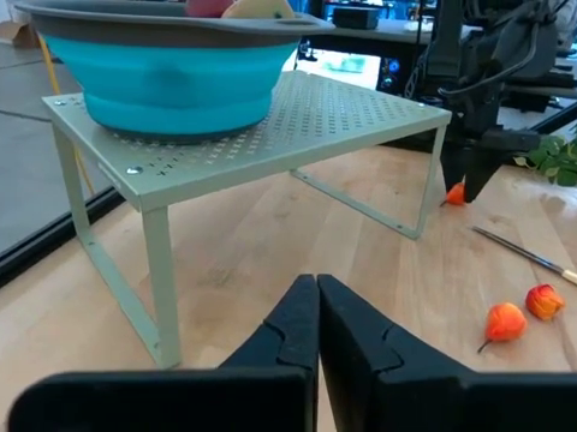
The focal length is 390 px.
Out of point (x=132, y=41) and point (x=21, y=219), closest to the camera is point (x=132, y=41).
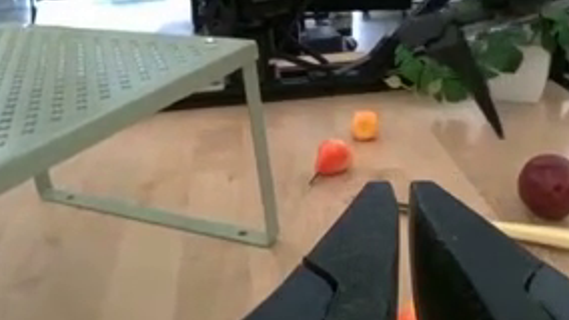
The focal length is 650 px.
Out of point (x=123, y=215) and point (x=475, y=27), closest to the camera is point (x=475, y=27).
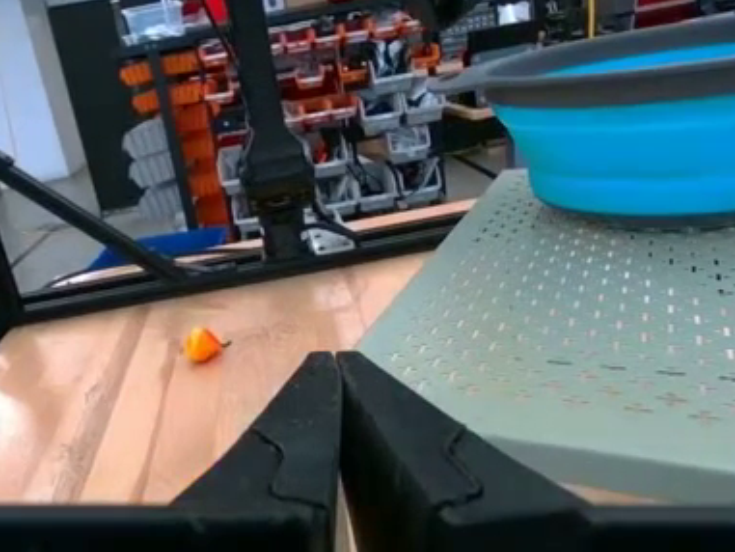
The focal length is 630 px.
Out of point (x=375, y=51) and point (x=222, y=365), closest to the camera is point (x=222, y=365).
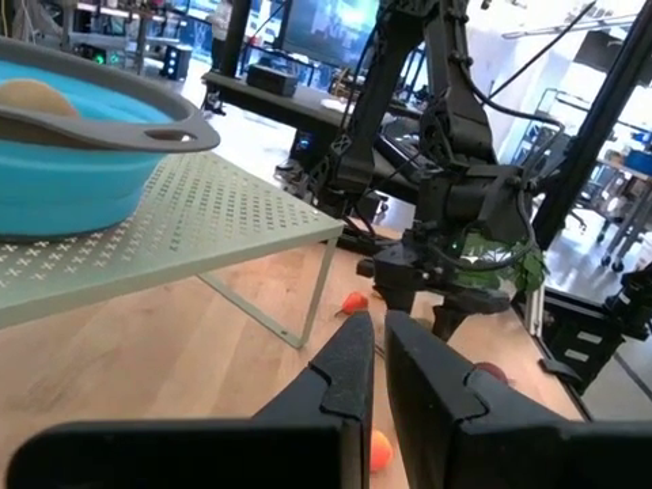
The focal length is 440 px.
Out of point (x=616, y=334) and point (x=112, y=68), closest to the camera is point (x=112, y=68).
